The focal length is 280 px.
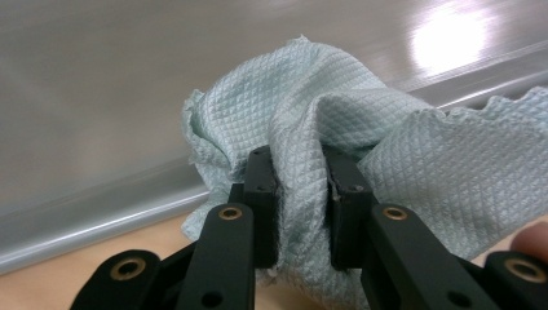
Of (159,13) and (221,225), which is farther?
(159,13)

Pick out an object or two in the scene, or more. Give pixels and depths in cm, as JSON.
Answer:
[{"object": "pale cloth", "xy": [336, 116], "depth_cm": 9.2}]

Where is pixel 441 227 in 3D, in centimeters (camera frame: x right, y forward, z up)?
(5.2, 8.6, -2.3)

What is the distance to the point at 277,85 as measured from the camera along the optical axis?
0.109 m

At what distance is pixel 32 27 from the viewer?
8.38 inches

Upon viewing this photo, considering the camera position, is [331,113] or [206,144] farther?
[206,144]

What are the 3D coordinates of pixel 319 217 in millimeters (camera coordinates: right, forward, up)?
(13, 80, -18)

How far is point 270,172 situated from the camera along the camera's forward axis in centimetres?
8.5

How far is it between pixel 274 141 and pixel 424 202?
5.0 cm

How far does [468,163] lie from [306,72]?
5.8cm

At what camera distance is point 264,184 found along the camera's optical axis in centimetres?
7.9

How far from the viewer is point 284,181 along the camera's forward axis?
82mm

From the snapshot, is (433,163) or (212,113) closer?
(433,163)

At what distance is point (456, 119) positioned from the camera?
8.5 cm

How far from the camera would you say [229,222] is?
0.067m

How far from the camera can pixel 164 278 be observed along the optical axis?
0.060 metres

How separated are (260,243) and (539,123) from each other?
9.1 cm

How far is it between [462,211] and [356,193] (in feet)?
0.123
